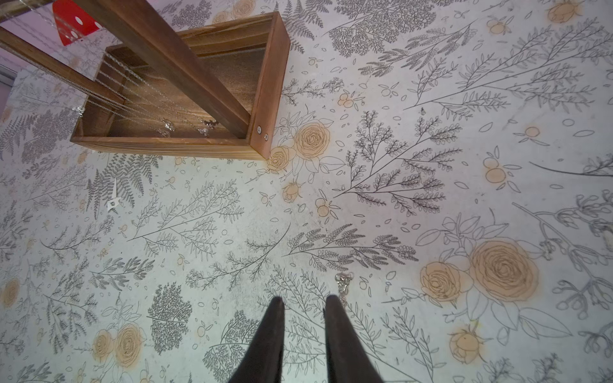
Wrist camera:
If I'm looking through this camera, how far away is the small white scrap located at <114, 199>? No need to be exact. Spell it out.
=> twenty-seven centimetres
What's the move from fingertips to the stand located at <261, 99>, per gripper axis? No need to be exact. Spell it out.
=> four centimetres left, seven centimetres up and sixteen centimetres forward
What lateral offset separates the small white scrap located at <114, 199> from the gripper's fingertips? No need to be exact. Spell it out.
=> twenty-four centimetres left
